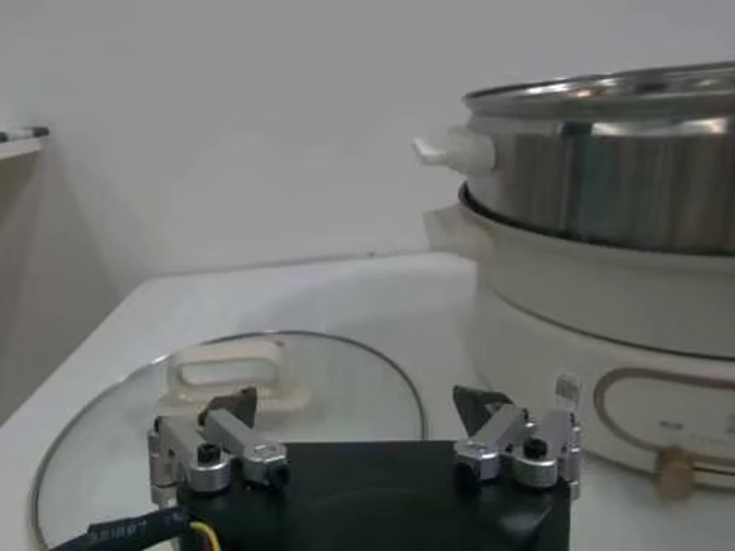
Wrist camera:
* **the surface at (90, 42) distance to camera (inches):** 22.3
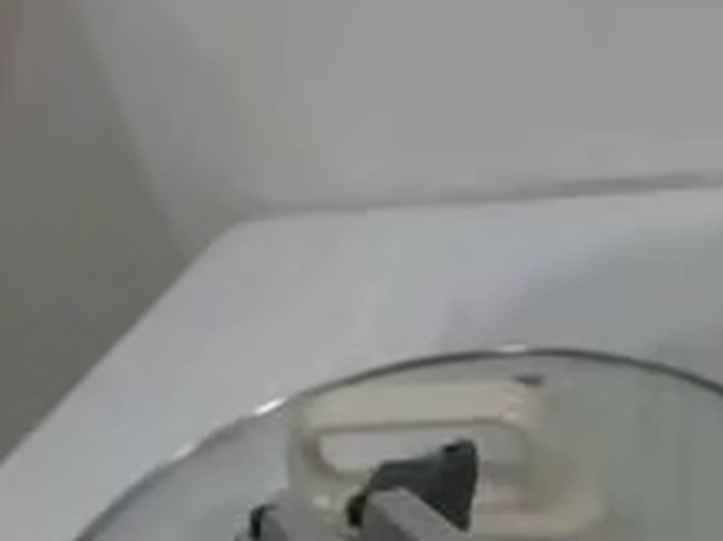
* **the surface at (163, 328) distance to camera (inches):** 24.4
